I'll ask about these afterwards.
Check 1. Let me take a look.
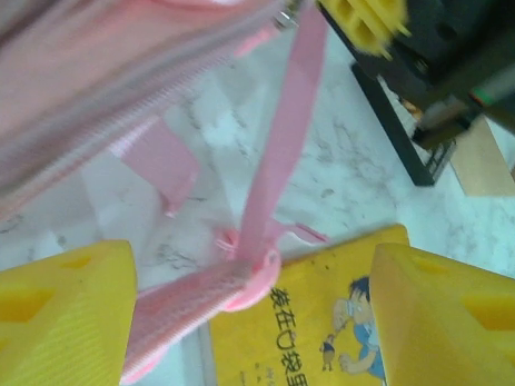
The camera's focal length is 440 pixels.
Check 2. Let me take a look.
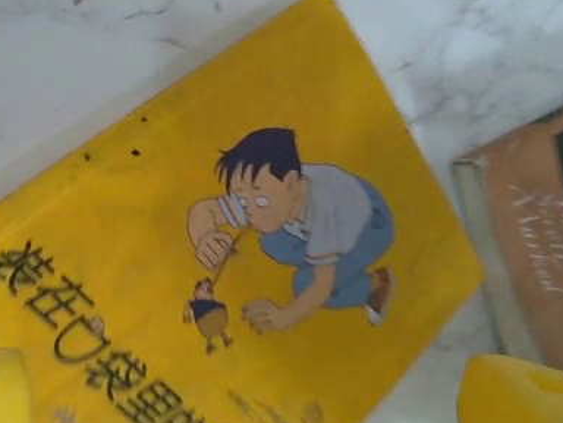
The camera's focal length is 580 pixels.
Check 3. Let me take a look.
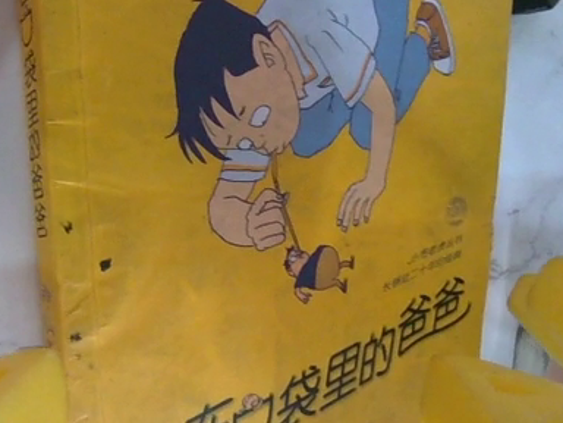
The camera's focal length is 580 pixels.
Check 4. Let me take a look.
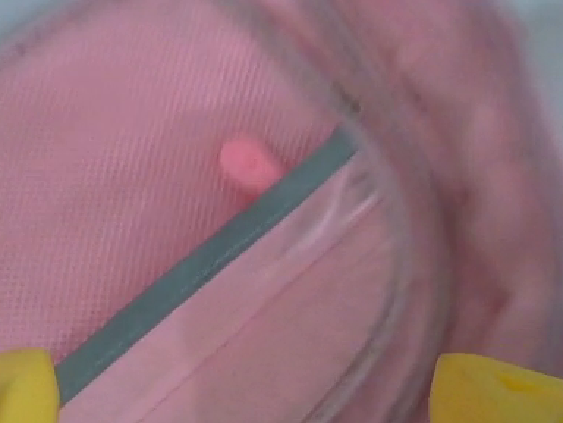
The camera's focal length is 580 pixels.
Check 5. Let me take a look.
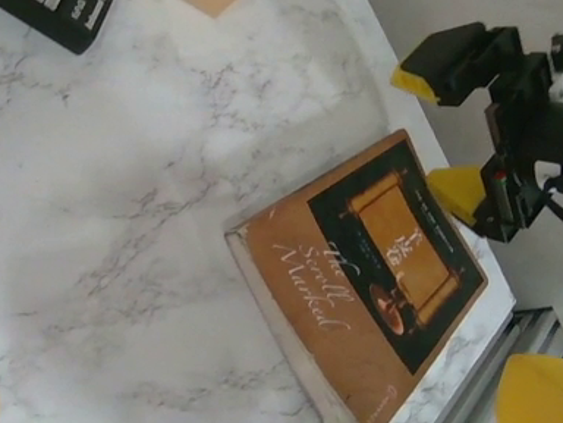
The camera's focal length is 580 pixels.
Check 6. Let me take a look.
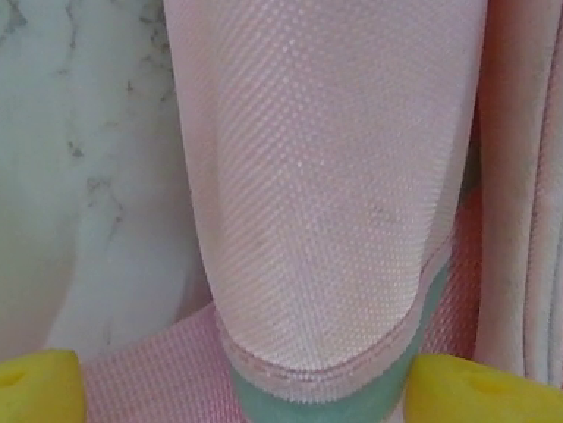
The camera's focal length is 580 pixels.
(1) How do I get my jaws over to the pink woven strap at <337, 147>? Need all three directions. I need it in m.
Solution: 0.011 m to the right / 0.045 m up / 0.005 m back
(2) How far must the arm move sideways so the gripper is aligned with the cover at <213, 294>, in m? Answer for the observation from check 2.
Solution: 0.012 m to the left
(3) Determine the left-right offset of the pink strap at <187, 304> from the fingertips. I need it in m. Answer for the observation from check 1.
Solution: 0.029 m to the left
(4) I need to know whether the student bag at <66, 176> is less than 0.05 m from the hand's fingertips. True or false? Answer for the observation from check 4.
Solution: false
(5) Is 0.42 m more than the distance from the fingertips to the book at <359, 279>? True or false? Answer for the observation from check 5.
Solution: true
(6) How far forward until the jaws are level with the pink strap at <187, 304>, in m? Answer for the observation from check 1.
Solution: approx. 0.057 m
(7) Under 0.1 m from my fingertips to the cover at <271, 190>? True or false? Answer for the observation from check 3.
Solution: true
